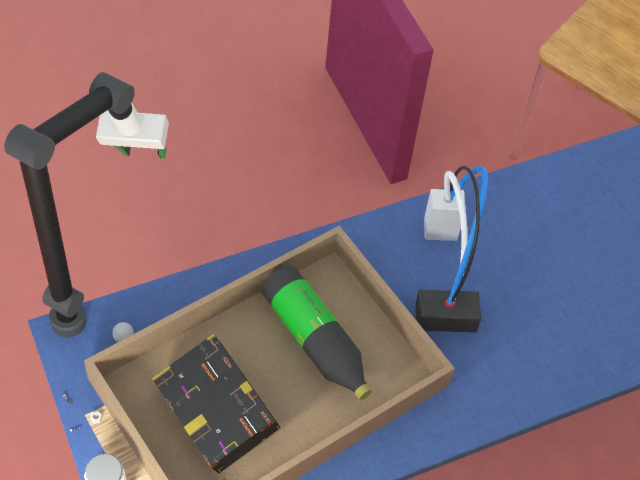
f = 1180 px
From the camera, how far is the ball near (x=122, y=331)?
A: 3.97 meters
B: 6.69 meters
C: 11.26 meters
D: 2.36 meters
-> D
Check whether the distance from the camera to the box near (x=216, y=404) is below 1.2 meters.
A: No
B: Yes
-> A
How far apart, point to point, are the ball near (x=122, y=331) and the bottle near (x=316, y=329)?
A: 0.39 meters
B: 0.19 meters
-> A
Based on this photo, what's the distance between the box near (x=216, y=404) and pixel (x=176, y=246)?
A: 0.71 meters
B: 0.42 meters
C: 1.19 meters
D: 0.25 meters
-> C
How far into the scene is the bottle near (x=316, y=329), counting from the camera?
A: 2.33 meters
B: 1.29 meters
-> A
